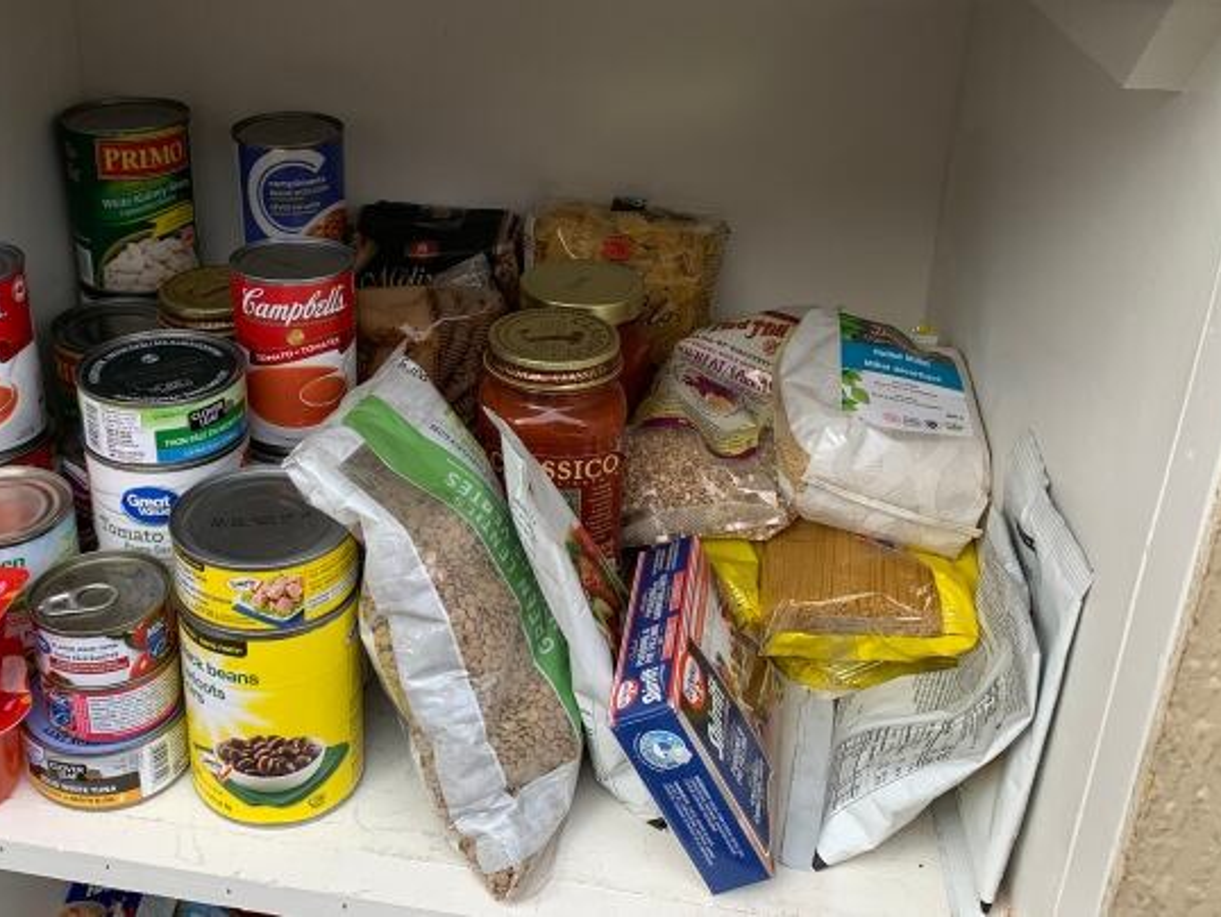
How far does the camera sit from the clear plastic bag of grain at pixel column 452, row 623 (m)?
0.887
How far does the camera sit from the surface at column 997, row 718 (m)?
0.855
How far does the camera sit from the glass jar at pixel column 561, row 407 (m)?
0.966
